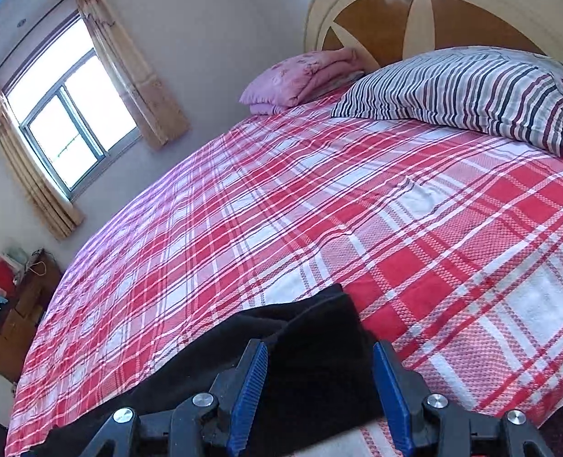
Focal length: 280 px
what is distance of the black pants at <315, 368> to the camera
Use mm.
146
Judging by depth only, is the point at <268, 64> nearer to the viewer than the point at <202, 300>?
nope
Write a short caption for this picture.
A robot gripper reaches toward dark cloth in a bedroom.
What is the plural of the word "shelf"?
Shelves
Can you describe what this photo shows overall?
A bed takes up most of the view, with pillows toward its headboard and a dark piece of fabric lying on the cover. Two blue gripper fingers reach in from the bottom edge. A window with curtains lets in daylight on the left.
How far does the camera sit from the point at <473, 235> in mm?
175
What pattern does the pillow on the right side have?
It has dark and light stripes.
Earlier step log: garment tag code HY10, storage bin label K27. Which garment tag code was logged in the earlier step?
The garment tag code logged was HY10.
